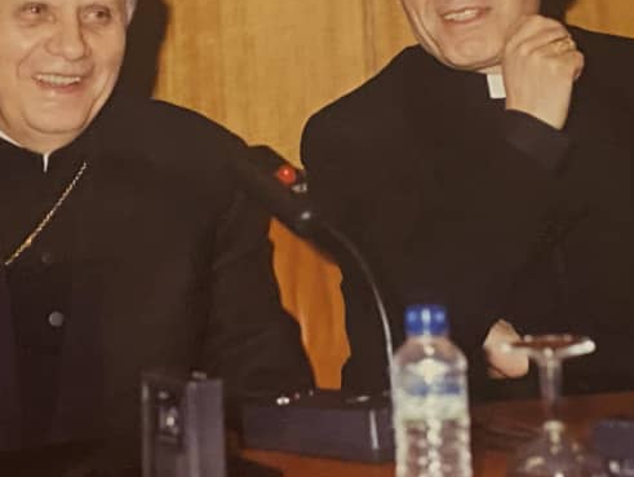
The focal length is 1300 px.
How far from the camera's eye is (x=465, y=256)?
74.4 inches

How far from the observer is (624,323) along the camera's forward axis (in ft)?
7.33

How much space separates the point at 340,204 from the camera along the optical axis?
2210mm

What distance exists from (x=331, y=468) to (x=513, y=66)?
913 millimetres

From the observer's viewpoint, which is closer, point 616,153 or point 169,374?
point 169,374

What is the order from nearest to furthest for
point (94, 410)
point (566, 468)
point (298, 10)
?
1. point (566, 468)
2. point (94, 410)
3. point (298, 10)

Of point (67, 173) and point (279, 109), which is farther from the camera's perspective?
point (279, 109)

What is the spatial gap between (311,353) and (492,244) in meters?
0.57

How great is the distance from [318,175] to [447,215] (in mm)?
327

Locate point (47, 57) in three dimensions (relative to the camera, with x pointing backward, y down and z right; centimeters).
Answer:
(-209, -29, -44)

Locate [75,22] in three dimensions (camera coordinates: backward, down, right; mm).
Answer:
(-2075, -346, -388)

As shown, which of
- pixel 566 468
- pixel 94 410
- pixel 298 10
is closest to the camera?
pixel 566 468

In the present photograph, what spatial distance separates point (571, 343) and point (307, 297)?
1.27 meters

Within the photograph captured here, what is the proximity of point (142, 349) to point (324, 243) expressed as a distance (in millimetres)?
343

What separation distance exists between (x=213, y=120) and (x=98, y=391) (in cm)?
70

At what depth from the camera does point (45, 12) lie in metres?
2.07

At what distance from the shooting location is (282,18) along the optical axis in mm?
2547

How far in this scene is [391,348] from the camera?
1.28m

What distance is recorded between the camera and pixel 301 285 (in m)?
2.30

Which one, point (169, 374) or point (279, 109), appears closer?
point (169, 374)

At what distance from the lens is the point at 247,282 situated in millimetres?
2126

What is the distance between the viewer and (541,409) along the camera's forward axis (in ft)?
5.08

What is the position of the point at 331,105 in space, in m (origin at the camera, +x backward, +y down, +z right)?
(-2.41, -0.25, 0.03)
